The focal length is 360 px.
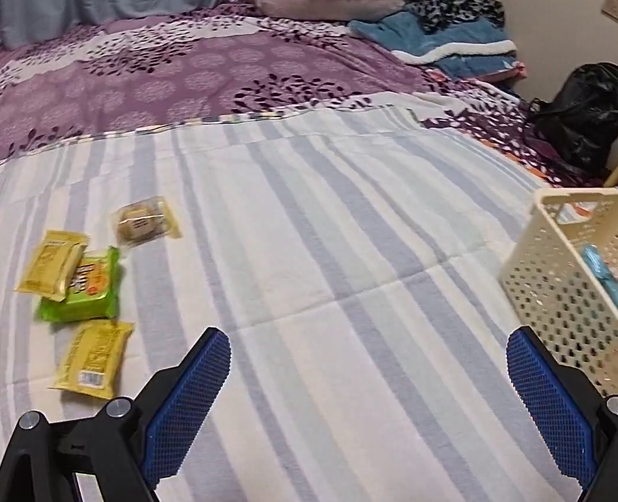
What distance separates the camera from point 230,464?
20.5 centimetres

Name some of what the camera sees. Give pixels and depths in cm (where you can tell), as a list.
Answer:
- clear brown-filled pack (144, 222)
- black bag (584, 115): 66.2 cm
- green pack (84, 288): 25.3 cm

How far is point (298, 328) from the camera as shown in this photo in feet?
0.919

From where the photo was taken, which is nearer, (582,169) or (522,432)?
(522,432)

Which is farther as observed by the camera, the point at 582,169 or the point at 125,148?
the point at 582,169

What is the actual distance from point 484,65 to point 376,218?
977mm

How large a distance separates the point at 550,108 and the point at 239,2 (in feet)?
3.830

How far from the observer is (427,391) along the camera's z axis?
249 millimetres

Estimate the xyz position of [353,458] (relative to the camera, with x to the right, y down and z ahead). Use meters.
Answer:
(0.025, 0.139, 0.213)

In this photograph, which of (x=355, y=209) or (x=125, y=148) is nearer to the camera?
(x=355, y=209)

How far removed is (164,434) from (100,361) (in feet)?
0.636

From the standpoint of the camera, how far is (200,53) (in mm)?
835

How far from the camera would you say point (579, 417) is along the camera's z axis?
5.9 centimetres

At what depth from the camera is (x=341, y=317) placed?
11.39 inches

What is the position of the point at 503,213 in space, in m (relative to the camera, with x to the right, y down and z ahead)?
(0.239, -0.045, 0.400)

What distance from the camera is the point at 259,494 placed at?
0.632ft

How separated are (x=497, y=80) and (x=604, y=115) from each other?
508 mm

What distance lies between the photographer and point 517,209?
1.346ft
